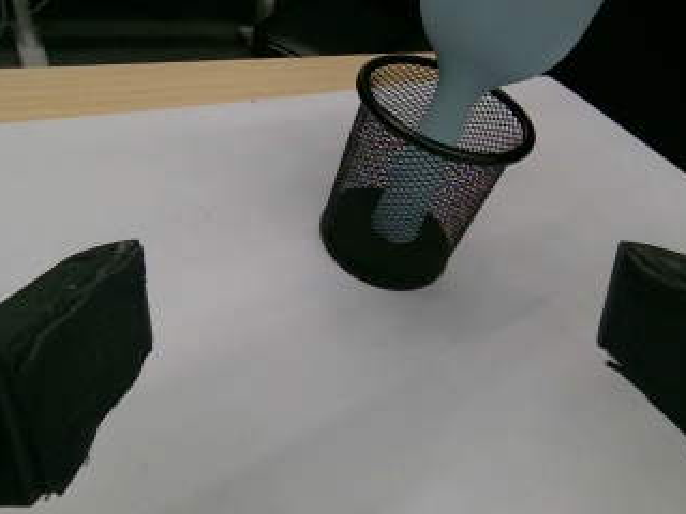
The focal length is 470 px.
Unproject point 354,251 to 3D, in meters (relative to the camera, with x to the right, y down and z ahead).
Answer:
(0.007, -0.003, 0.258)

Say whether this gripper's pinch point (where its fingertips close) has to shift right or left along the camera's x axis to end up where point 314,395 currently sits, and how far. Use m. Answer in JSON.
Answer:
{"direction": "left", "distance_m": 0.024}

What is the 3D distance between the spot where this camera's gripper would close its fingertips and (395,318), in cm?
14.8

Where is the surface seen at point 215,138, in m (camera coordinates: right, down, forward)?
(-0.087, -0.082, 0.319)

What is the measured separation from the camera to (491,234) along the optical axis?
0.327 metres

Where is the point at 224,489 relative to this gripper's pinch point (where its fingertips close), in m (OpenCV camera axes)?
(-0.056, 0.087, 0.066)

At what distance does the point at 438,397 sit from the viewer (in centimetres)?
22.8

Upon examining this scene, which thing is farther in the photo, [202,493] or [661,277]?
[202,493]

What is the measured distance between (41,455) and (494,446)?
0.665 ft

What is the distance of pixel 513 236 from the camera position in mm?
330

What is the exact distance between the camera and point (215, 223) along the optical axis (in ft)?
0.877

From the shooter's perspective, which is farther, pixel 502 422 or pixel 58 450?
pixel 502 422

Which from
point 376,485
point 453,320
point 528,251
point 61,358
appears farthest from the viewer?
point 528,251

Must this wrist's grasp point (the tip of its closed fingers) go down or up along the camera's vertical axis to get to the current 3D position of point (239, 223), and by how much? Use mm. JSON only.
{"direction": "up", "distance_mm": 21}

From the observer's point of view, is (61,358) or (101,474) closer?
(61,358)

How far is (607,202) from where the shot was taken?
0.398m

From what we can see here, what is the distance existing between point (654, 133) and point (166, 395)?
0.634 meters

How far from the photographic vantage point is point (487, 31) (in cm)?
19.1

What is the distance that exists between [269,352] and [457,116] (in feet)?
0.486

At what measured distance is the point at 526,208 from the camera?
0.358m

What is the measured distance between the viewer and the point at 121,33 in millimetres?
1587

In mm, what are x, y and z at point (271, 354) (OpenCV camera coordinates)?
(-34, 46, 221)

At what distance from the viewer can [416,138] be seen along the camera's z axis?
0.195m

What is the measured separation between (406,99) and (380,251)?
3.35 inches

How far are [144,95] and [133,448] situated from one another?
0.283 m

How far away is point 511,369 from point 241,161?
0.689ft

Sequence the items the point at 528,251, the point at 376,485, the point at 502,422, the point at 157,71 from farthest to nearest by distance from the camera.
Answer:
the point at 157,71 > the point at 528,251 > the point at 502,422 > the point at 376,485
